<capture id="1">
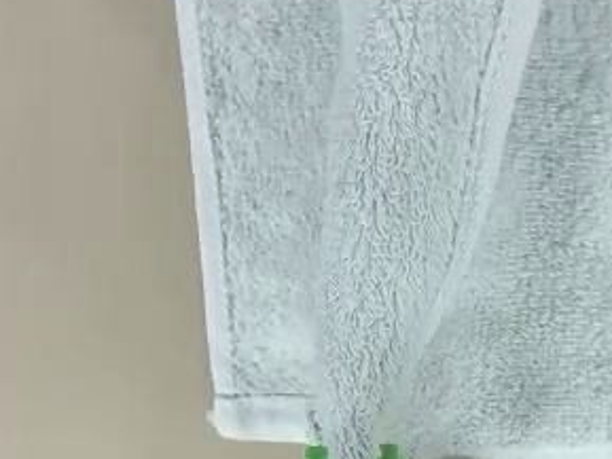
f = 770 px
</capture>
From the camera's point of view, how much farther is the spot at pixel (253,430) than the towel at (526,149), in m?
0.051
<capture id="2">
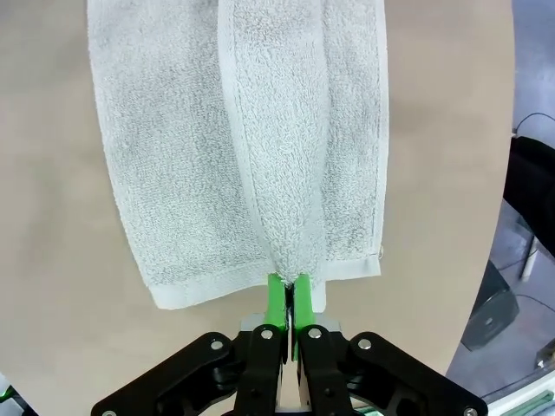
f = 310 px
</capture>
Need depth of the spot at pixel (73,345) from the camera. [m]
0.243
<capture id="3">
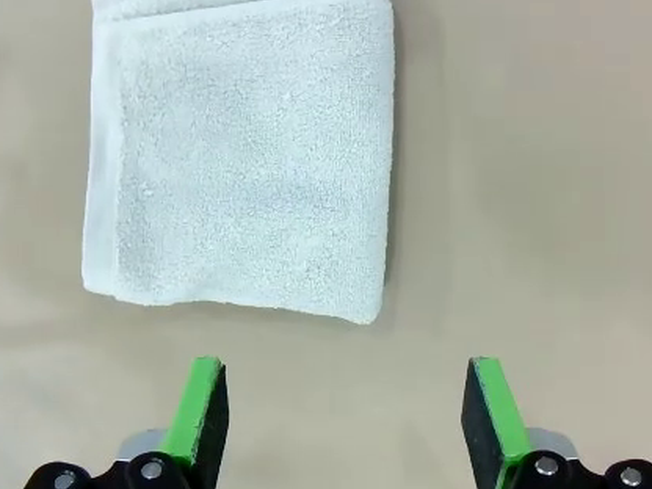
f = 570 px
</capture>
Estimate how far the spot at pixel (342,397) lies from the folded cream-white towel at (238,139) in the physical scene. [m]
0.169
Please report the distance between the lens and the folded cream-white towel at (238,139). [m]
0.317
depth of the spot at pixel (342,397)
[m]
0.350
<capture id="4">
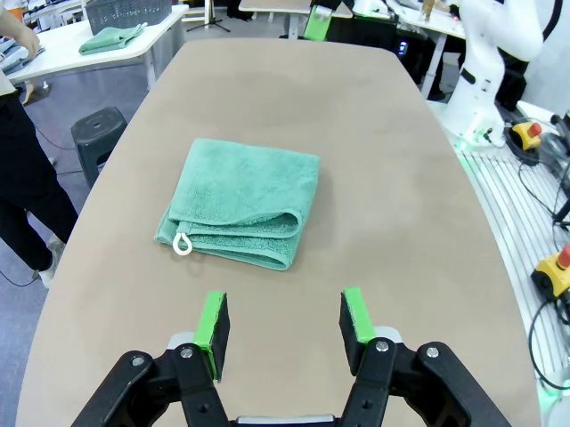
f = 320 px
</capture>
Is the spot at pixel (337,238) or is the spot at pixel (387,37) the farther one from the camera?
spot at pixel (387,37)
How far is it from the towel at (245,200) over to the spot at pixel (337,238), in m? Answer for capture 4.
0.122
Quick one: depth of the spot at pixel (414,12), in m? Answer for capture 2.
0.148
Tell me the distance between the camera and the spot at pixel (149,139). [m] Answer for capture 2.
0.173
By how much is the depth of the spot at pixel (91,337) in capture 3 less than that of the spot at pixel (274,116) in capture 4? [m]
0.172
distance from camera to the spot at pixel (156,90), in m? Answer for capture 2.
0.161
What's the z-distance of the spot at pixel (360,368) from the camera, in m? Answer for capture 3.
0.341
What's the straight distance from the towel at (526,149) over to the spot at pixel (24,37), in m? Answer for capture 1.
0.130
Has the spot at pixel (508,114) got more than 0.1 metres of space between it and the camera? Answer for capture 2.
yes
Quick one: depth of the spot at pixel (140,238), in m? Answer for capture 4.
0.378
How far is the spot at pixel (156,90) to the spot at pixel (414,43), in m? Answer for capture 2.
0.155
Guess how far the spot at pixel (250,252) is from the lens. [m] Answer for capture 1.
0.201
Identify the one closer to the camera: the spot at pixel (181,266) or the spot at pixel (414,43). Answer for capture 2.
spot at pixel (414,43)
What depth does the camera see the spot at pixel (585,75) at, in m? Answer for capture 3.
0.267
